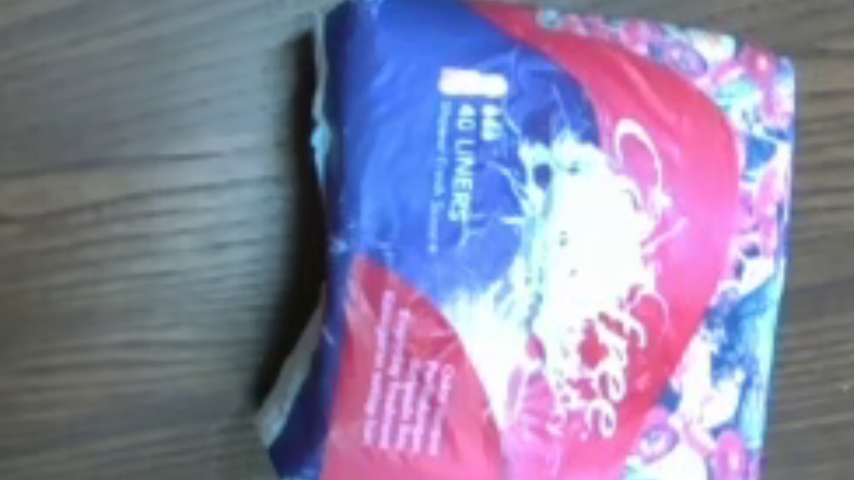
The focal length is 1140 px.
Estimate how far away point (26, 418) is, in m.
0.33
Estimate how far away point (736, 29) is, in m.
0.35
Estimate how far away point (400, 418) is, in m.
0.28
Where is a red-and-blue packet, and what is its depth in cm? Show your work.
Location: (530, 366)
Edges: (330, 240), (777, 302)
Size in the image = √((777 - 330)² + (302 - 240)²) = 451 px
Actual size ≈ 11.8 cm
Distance from the camera = focal length × actual size / size in the image = 1140 × 11.8 / 451 = 29.8 cm
